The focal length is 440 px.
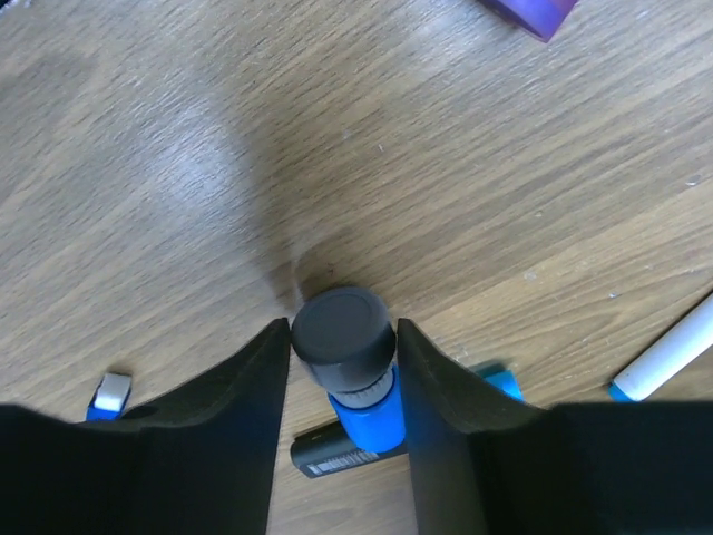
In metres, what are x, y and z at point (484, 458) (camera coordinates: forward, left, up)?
(0.048, -0.014, -0.021)

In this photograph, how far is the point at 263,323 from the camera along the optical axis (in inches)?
6.32

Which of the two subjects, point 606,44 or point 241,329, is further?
point 241,329

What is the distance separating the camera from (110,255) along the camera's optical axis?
13.8 centimetres

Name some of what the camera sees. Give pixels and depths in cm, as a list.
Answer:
- stubby blue marker [373, 415]: 15.1 cm

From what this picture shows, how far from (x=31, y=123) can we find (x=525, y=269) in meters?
0.156

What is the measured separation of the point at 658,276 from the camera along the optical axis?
164 mm

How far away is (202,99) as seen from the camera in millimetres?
113

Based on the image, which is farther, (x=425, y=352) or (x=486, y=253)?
(x=486, y=253)

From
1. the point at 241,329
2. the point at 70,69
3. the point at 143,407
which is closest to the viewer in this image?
the point at 143,407

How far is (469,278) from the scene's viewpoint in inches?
6.15

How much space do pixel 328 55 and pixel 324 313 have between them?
0.246 feet

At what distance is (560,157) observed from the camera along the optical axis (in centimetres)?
13.2

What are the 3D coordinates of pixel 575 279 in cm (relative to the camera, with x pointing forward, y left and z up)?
(16.1, -8.0, -0.3)

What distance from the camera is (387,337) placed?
13.5 centimetres

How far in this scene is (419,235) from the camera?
0.144 m

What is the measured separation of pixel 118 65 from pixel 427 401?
0.350ft
